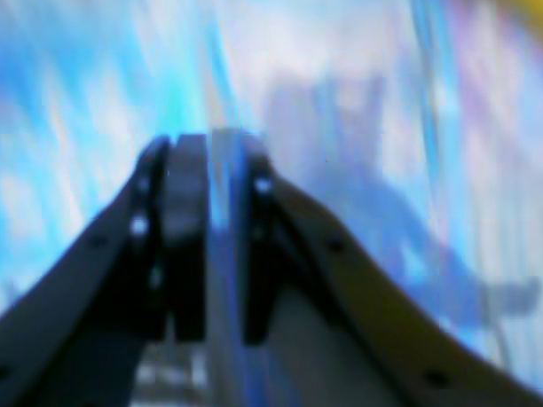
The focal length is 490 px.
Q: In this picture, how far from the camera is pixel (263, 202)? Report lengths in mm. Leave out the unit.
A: 95
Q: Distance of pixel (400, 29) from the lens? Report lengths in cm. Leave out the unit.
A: 16.9
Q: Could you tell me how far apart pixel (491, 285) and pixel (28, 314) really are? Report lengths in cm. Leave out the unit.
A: 16.9
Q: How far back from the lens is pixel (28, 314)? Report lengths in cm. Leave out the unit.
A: 6.4
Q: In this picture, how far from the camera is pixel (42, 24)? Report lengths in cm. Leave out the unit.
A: 14.5
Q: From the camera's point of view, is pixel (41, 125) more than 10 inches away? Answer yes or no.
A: no
